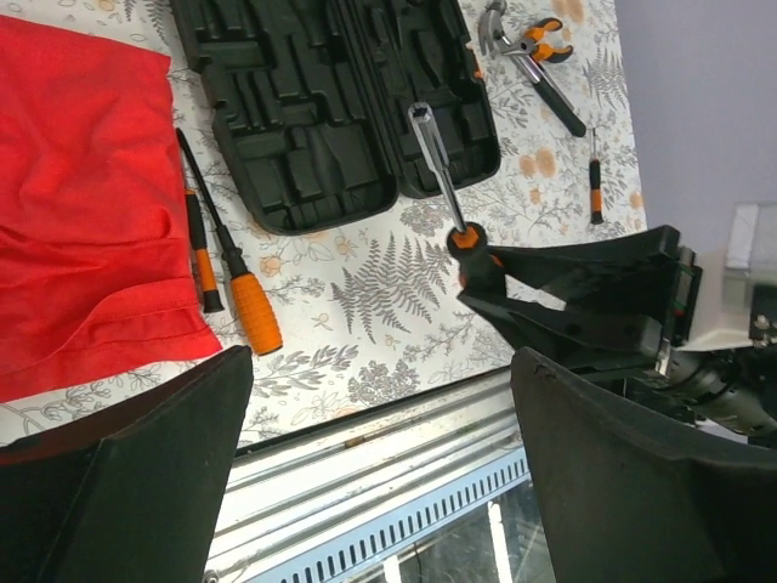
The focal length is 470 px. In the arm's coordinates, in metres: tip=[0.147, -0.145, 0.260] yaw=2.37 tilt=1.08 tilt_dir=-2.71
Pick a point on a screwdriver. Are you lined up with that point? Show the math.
Screwdriver: pixel (255, 310)
Where the gripper would land if it went straight down: (199, 348)
Offset right in the picture: about 0.034 m
Offset up in the picture: about 0.029 m
Picture right, in the arm's axes = (cos(yaw), sin(yaw)) = (cos(2.37), sin(2.37)) = (-0.717, 0.697)
Picture up, in the arm's axes = (-sin(yaw), cos(yaw)) = (-0.697, -0.717)
Move = offset right * picture right + offset up * picture up = 0.034 * (-0.717, 0.697) + 0.029 * (-0.697, -0.717) = (-0.045, 0.003) m
New position = tip + move = (0.147, -0.145) + (-0.045, 0.003) = (0.102, -0.142) m
Distance to move = sqrt((-0.045)^2 + 0.003^2) = 0.045 m
Lined up (within 0.02 m)? 0.045 >= 0.02, so no
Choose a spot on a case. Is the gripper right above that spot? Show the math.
Case: pixel (311, 81)
Where the gripper would land if it went straight down: (199, 348)
Offset right in the picture: about 0.077 m
Offset up in the picture: about 0.227 m
Picture right, in the arm's axes = (cos(yaw), sin(yaw)) = (cos(2.37), sin(2.37)) = (-0.717, 0.697)
Picture up, in the arm's axes = (-sin(yaw), cos(yaw)) = (-0.697, -0.717)
Move = offset right * picture right + offset up * picture up = 0.077 * (-0.717, 0.697) + 0.227 * (-0.697, -0.717) = (-0.213, -0.109) m
New position = tip + move = (0.147, -0.145) + (-0.213, -0.109) = (-0.066, -0.254) m
Distance to move = sqrt((-0.213)^2 + (-0.109)^2) = 0.239 m
Lined up (within 0.02 m)? 0.239 >= 0.02, so no
